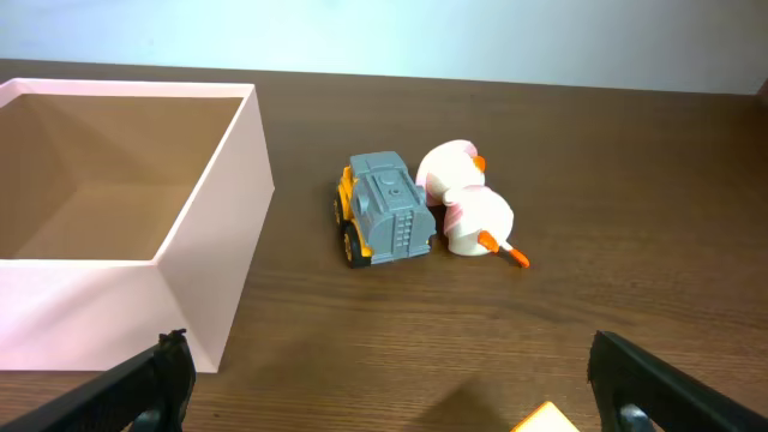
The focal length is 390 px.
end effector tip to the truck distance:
16.5 cm
